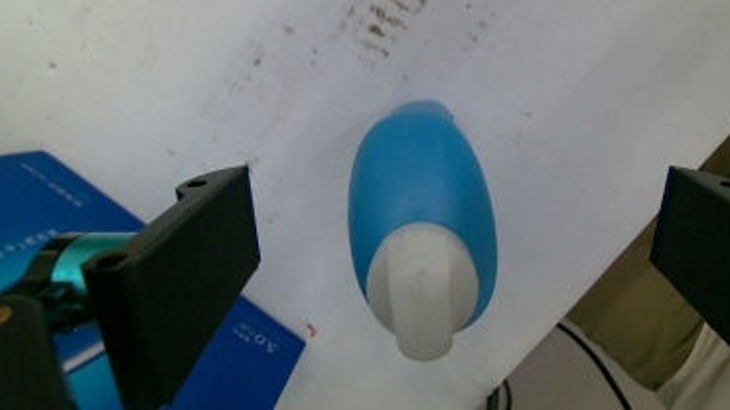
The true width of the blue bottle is 4.9 cm.
